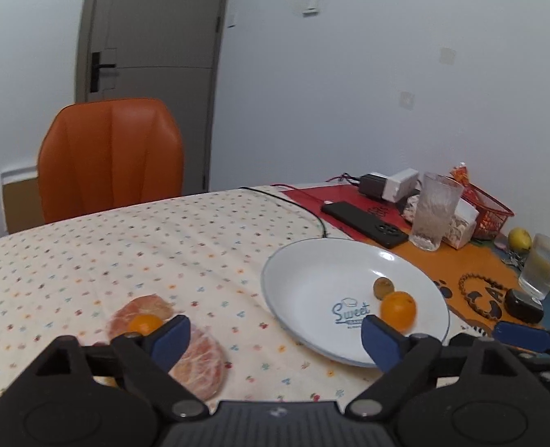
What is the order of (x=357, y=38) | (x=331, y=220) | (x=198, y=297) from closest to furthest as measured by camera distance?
(x=198, y=297), (x=331, y=220), (x=357, y=38)

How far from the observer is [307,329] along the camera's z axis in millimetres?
281

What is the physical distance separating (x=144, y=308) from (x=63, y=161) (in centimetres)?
74.3

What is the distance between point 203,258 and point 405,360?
0.329 m

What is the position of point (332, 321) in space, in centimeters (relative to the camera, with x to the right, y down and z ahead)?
(5.9, 10.0, 29.6)

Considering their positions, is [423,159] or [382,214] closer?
[382,214]

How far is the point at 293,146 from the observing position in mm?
1304

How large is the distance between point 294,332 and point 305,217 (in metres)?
0.306

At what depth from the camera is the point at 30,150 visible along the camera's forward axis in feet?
4.138

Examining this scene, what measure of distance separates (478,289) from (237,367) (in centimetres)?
38.6

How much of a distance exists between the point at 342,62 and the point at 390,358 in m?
1.120

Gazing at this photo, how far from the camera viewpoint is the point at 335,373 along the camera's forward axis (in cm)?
23.4

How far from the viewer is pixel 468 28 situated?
594 millimetres

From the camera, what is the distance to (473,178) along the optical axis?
0.703 meters

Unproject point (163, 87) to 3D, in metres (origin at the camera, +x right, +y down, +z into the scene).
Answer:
(-0.662, -0.824, 1.609)

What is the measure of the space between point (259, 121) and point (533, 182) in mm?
1235

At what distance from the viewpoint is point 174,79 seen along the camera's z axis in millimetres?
1625

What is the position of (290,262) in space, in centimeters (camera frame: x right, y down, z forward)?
(1.8, 4.4, 34.6)

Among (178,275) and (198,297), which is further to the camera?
(178,275)

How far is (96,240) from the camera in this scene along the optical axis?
1.262 feet

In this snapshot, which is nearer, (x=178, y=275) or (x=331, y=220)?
(x=178, y=275)

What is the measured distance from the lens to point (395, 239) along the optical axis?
0.485 metres

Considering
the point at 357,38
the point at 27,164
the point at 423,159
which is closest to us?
the point at 423,159
